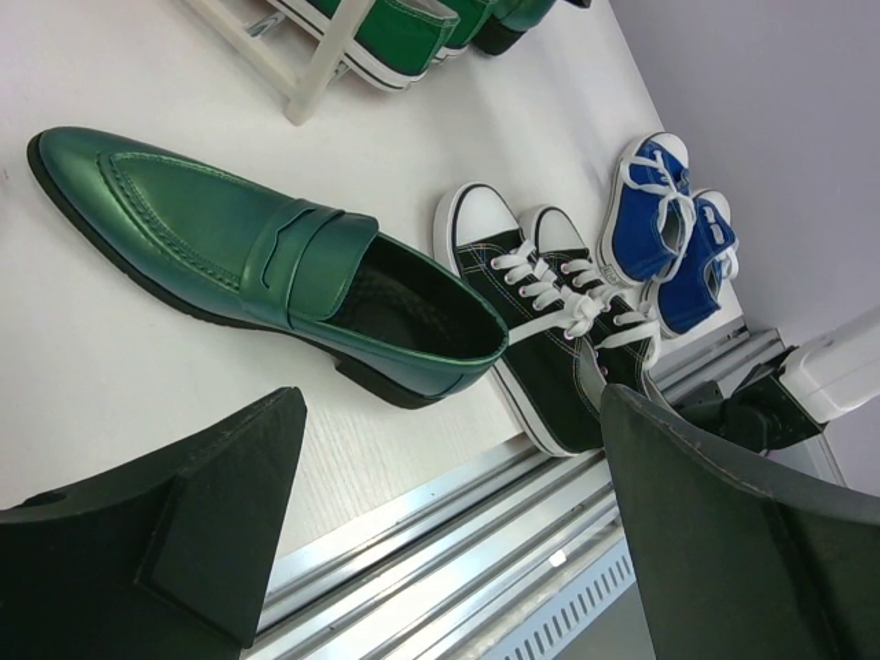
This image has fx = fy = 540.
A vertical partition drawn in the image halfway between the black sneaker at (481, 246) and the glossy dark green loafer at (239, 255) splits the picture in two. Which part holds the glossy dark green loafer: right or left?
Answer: left
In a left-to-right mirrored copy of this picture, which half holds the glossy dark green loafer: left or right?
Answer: right
